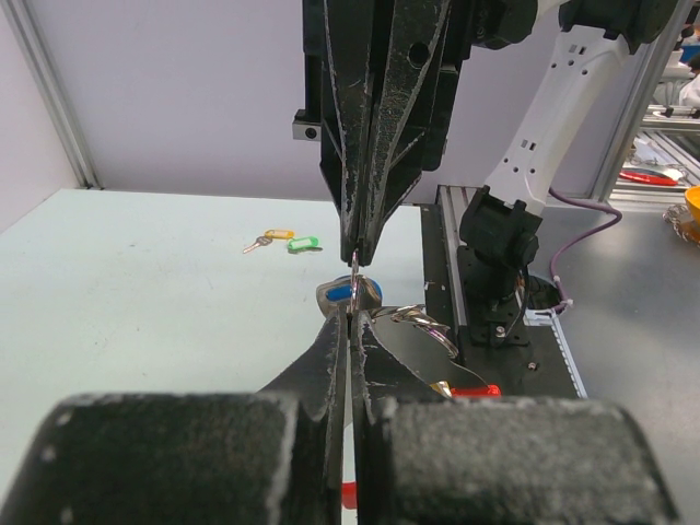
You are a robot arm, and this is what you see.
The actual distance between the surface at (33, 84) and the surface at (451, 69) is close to 88 cm.
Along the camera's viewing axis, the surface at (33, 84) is 77 cm out.
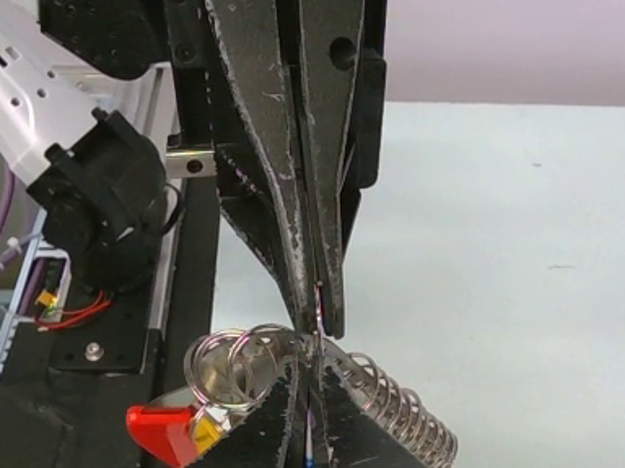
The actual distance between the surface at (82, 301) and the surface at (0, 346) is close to 7 cm.
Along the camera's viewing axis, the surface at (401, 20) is 71 cm out.
